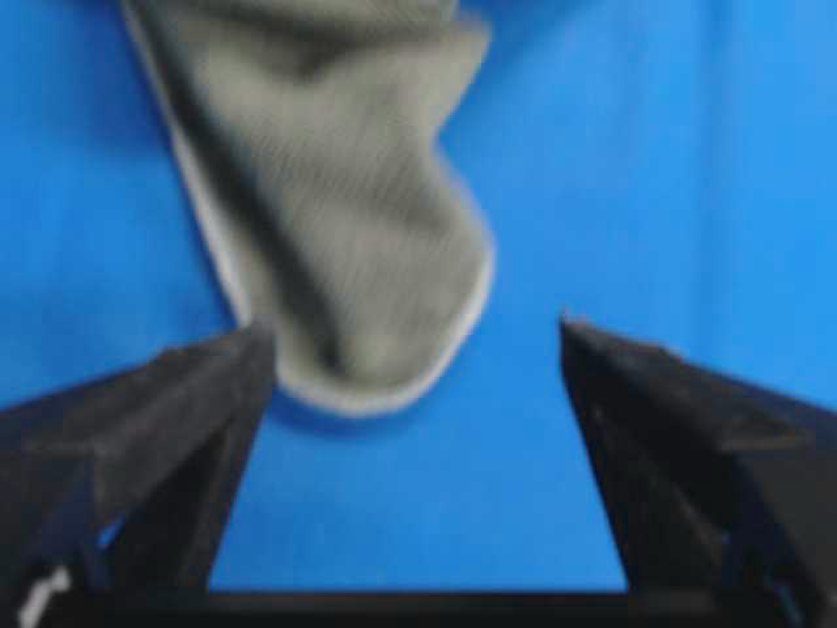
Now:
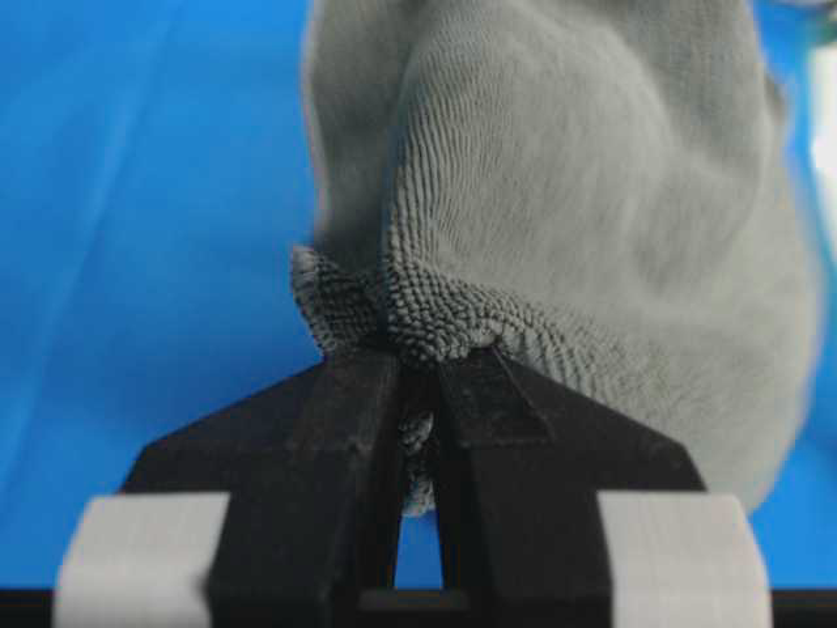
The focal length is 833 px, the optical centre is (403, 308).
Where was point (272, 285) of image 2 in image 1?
out of view
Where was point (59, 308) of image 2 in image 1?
out of view
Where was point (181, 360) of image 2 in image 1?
out of view
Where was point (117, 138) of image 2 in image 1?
out of view
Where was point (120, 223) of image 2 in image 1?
out of view
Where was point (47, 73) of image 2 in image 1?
out of view
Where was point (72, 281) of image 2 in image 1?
out of view
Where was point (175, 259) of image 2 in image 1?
out of view
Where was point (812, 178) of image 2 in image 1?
out of view
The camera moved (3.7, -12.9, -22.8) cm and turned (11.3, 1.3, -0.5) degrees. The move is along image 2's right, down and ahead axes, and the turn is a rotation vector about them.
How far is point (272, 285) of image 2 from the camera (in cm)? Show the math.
In image 1: out of view, so can't triangulate
Depth ≈ 52.8 cm
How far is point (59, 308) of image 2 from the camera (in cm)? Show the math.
In image 1: out of view, so can't triangulate
Depth ≈ 49.6 cm
